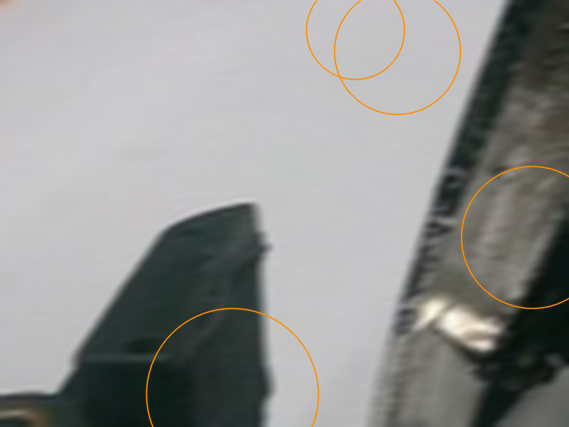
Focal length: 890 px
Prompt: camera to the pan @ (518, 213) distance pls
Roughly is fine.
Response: About 89 mm

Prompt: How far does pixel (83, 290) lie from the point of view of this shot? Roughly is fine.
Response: About 247 mm

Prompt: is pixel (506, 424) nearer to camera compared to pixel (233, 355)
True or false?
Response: False

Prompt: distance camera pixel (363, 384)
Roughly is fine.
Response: About 198 mm

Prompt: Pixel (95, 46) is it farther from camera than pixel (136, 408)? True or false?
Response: True

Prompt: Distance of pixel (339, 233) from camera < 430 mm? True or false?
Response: True

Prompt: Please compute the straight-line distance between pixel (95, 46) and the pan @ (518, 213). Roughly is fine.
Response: About 295 mm

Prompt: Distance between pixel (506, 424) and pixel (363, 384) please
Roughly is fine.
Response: About 35 mm

